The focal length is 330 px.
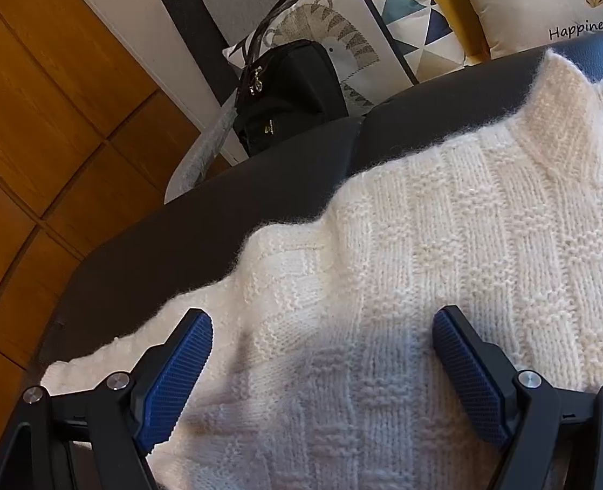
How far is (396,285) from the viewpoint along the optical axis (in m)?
0.129

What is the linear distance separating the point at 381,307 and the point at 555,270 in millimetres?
69

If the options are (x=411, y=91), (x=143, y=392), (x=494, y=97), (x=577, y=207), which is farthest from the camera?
(x=411, y=91)

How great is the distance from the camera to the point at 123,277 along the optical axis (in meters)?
0.405

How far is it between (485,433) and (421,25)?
0.645 metres

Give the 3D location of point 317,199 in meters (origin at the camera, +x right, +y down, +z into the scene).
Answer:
(0.011, -0.033, 0.234)

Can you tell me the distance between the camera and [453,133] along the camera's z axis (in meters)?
0.188

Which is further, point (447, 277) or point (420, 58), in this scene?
point (420, 58)

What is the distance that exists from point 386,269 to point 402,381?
5.0 cm

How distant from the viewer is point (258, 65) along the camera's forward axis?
0.614 m

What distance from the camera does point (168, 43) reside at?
3.472 ft

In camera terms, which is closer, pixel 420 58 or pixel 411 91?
pixel 411 91

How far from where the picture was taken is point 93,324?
0.384m

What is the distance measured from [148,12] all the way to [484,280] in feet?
4.615

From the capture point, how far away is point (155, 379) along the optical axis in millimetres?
76

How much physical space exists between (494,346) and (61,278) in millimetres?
1047

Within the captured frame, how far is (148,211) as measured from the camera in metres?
1.107

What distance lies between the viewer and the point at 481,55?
1.750 feet

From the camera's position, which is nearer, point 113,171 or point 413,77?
point 413,77

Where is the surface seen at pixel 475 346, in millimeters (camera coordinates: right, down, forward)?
(50, 30, 83)

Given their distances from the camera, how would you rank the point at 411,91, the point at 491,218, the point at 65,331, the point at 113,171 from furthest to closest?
the point at 113,171 > the point at 65,331 > the point at 411,91 > the point at 491,218

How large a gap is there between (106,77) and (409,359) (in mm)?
1383

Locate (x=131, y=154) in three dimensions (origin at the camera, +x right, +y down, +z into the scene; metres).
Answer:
(-0.638, -0.325, 1.086)
